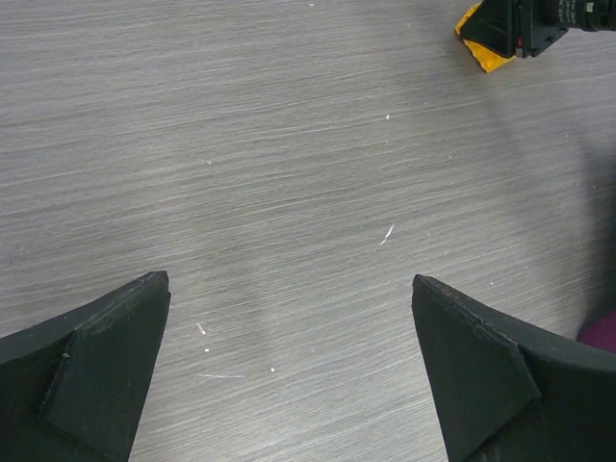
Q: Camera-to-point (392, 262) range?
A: 38.5 centimetres
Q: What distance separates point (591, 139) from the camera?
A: 47.9 centimetres
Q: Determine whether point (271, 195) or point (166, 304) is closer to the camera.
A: point (166, 304)
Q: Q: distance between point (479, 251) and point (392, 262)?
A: 9.4 centimetres
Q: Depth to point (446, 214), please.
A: 41.1 centimetres
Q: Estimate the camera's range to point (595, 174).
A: 46.7 centimetres
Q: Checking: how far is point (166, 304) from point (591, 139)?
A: 51.5 centimetres
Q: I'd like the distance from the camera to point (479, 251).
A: 40.9 centimetres
